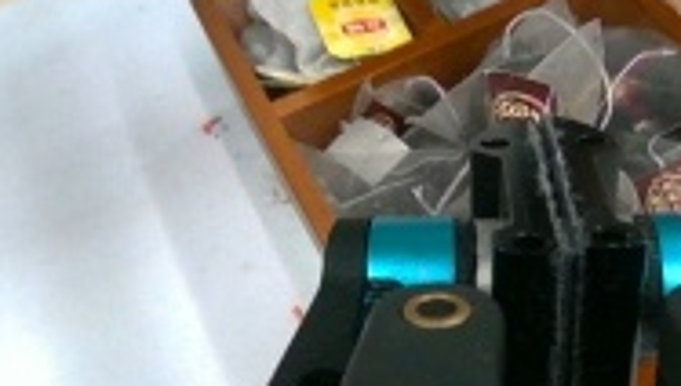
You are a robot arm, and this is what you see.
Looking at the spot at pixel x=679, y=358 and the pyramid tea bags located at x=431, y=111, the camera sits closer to the spot at pixel x=679, y=358.
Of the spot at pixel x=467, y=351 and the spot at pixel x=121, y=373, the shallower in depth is the spot at pixel x=467, y=351.
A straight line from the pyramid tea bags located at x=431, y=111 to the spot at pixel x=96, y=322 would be 136 mm long.
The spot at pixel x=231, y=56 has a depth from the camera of 268 mm.
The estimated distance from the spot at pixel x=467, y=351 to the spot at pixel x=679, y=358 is 20 mm.
